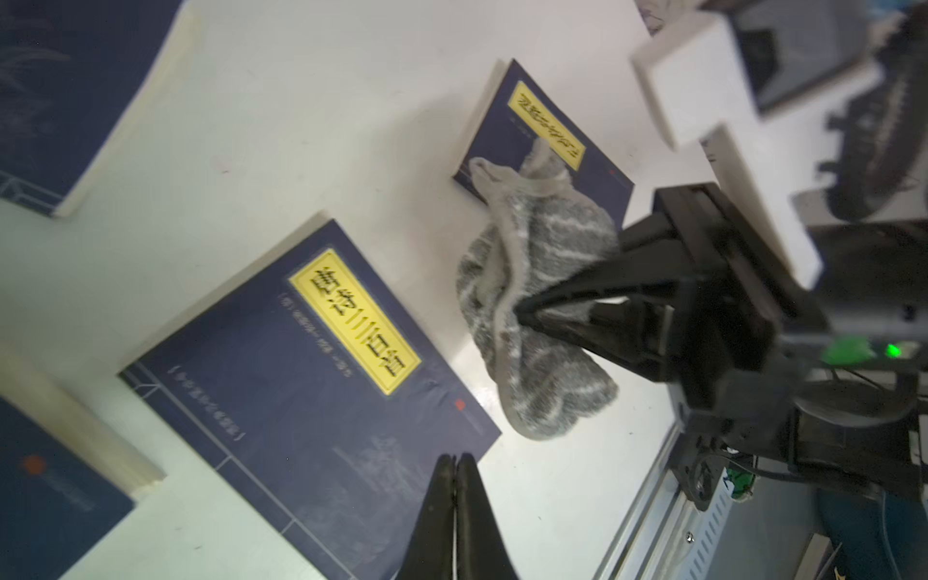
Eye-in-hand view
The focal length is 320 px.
### What's your best estimate of how long the yellow label seen at (326, 282) is? Report lengths in inches. A rough figure will do. Tell me briefly.
4 inches.

